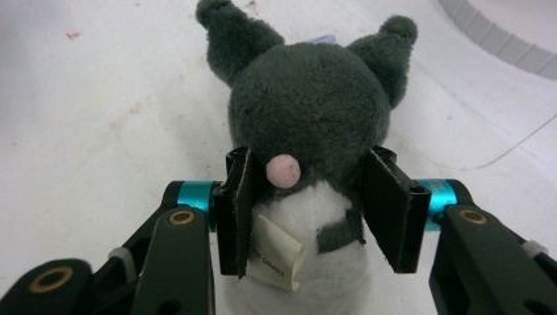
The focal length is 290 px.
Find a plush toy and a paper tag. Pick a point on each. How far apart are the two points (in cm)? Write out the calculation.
Plush toy: pixel (309, 118), depth ≈ 8.6 cm
Paper tag: pixel (276, 259), depth ≈ 8.3 cm
Difference in the image plane ≈ 4.3 cm
Depth difference = 8.6 − 8.3 = 0.3 cm
Distance = √(difference in the image plane² + depth difference²) = √(4.3² + 0.3²) = 4.3 cm
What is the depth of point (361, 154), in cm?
9.5
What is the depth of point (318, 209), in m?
0.088
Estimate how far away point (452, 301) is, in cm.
6.6
